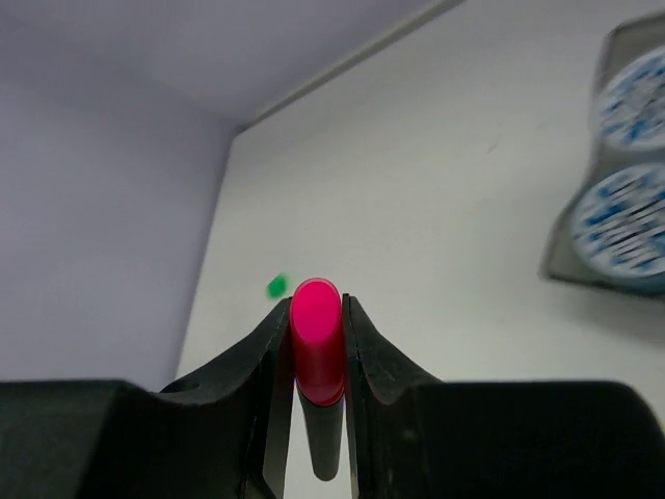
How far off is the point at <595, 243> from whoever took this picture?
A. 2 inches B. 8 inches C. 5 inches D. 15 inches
B
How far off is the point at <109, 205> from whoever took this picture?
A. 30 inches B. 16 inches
A
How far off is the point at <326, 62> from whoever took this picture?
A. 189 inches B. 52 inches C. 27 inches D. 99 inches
C
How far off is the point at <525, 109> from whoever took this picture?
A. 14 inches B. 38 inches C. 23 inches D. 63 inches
A
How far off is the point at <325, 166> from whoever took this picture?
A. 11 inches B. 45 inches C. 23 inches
C
